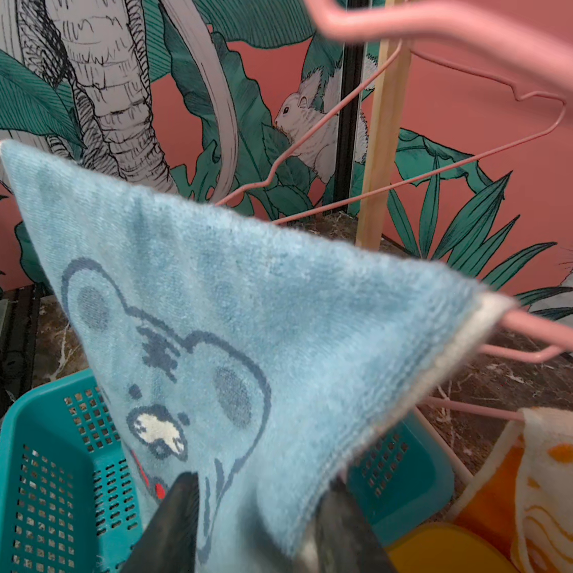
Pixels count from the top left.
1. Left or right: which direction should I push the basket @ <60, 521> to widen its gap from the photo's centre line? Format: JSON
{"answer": "left"}
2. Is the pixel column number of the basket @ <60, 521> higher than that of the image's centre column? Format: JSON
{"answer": "no"}
